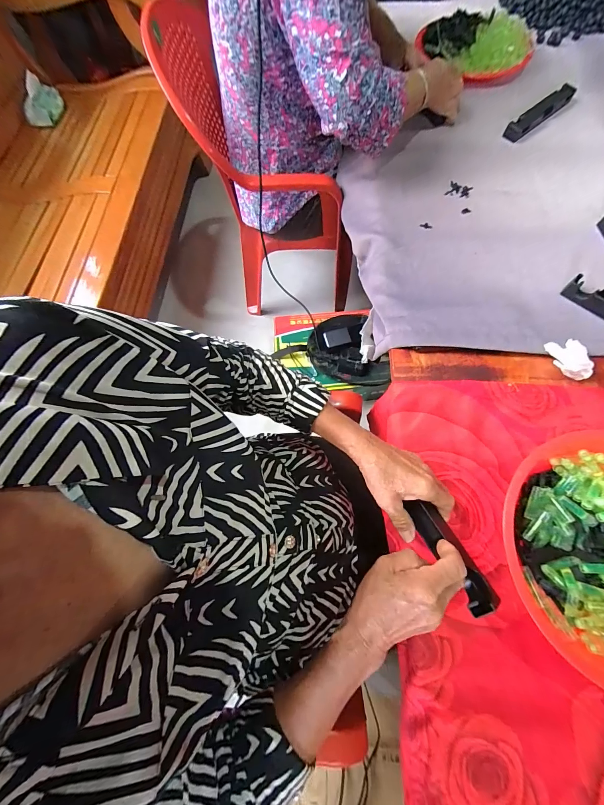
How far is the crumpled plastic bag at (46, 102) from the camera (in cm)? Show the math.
Opposite edges: (32, 72), (32, 126)
True size ≈ 19.6 cm
Apparent size = 126 - 72 = 54 px
Focal length ≈ 310 px
Depth = focal length × true size / apparent size = 310 × 19.6 / 54 = 112.5 cm
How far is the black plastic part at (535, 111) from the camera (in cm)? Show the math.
Opposite edges: (504, 138), (575, 87)
True size ≈ 18.2 cm
Apparent size = √((575 - 504)² + (138 - 87)²) = 87 px
Depth = focal length × true size / apparent size = 310 × 18.2 / 87 = 64.9 cm
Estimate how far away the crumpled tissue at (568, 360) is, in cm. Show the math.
Opposite edges: (544, 344), (592, 374)
True size ≈ 8.2 cm
Apparent size = √((592 - 544)² + (374 - 344)²) = 57 px
Depth = focal length × true size / apparent size = 310 × 8.2 / 57 = 44.6 cm
